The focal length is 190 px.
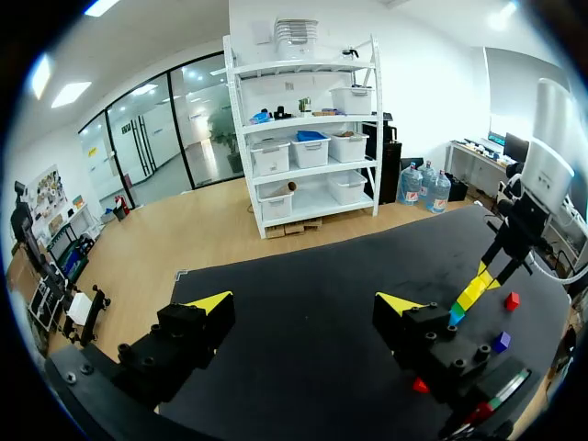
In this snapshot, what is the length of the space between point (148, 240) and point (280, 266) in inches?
87.10

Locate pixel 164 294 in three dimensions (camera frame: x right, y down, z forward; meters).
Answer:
(-1.097, 0.556, 1.178)

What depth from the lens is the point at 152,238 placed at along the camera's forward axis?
179.1cm

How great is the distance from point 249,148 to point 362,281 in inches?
54.97

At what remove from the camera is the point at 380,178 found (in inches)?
70.28

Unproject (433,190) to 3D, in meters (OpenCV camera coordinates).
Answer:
(1.360, -0.354, 1.670)

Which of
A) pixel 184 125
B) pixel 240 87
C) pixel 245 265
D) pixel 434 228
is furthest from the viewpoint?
pixel 184 125

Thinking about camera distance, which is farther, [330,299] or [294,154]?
[294,154]

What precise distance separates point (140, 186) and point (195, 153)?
1.272 meters

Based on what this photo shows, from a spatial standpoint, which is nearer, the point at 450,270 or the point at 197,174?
the point at 450,270

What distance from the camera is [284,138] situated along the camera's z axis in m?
1.563

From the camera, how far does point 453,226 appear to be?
0.503 metres

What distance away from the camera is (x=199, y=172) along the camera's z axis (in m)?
2.703

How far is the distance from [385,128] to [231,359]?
2.030 m

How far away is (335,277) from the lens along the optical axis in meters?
0.413

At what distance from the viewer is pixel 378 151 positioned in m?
1.475

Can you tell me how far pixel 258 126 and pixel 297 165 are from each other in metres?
0.444

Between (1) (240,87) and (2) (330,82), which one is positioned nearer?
(1) (240,87)

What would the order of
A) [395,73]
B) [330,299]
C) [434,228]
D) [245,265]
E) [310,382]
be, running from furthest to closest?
1. [395,73]
2. [434,228]
3. [245,265]
4. [330,299]
5. [310,382]

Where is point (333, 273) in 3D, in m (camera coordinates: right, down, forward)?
(0.070, 0.109, 0.421)

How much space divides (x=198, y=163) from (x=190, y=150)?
0.269 metres

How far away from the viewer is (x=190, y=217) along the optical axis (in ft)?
6.877

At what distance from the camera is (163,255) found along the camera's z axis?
1.546 m
